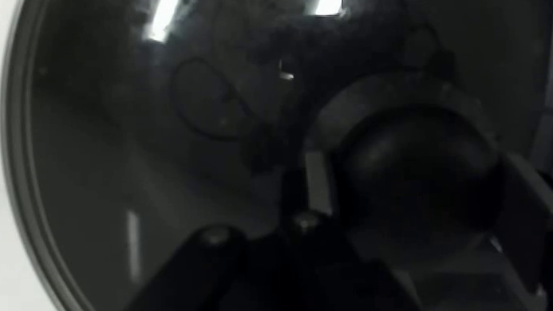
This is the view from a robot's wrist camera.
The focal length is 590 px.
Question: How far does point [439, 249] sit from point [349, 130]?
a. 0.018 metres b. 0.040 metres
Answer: b

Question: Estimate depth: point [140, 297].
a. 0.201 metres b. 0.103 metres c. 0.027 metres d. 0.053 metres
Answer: b

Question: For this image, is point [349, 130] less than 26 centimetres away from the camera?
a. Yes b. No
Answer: a

